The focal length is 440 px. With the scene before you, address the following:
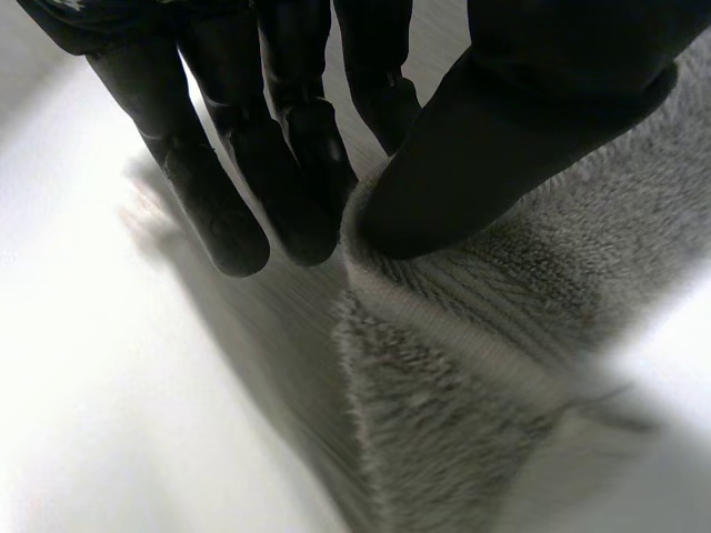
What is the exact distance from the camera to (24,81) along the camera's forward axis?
0.546 metres

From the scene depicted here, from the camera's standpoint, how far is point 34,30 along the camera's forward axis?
52.7 centimetres

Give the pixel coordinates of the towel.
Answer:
(467, 365)

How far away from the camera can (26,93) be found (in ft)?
1.814

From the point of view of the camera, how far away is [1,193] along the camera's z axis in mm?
441
